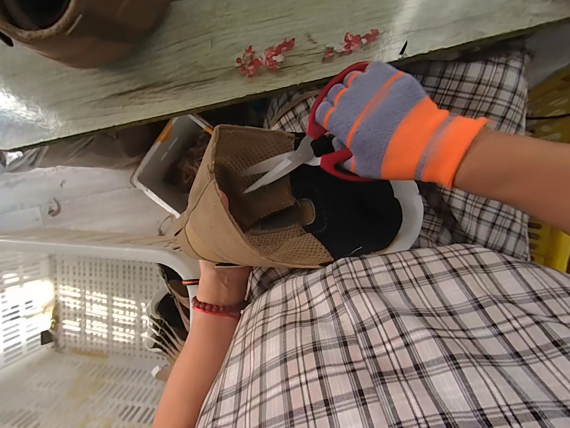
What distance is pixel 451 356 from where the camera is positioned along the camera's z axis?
0.14 m

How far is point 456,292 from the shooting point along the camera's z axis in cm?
18.0

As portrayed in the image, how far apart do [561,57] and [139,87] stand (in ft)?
3.40

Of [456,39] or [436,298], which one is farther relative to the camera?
[456,39]

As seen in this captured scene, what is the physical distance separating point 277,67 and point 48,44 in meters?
0.21

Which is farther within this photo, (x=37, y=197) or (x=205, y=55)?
(x=37, y=197)

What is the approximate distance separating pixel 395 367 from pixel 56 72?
1.595 feet

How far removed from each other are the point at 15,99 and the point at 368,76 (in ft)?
1.46

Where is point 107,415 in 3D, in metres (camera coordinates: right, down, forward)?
(-0.526, 0.597, 0.772)

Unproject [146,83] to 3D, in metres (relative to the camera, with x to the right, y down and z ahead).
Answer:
(-0.174, -0.164, 0.328)

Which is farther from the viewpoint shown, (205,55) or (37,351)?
(37,351)

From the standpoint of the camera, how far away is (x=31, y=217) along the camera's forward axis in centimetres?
100.5

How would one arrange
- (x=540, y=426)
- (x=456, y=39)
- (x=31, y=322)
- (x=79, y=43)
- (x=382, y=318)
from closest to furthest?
1. (x=540, y=426)
2. (x=382, y=318)
3. (x=79, y=43)
4. (x=456, y=39)
5. (x=31, y=322)

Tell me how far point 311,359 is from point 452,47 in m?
0.35

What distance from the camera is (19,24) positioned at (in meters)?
0.22

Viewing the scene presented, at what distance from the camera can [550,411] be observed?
0.399 ft

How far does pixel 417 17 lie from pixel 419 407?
14.42 inches

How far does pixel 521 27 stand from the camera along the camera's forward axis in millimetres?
284

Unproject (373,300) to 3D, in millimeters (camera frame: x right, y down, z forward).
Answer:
(61, 59, 179)

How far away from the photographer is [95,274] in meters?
0.97

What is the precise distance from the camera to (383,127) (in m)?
0.23

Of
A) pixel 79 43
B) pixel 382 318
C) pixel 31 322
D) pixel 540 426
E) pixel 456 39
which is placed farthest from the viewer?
pixel 31 322

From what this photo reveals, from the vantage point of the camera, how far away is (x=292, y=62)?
31.1cm
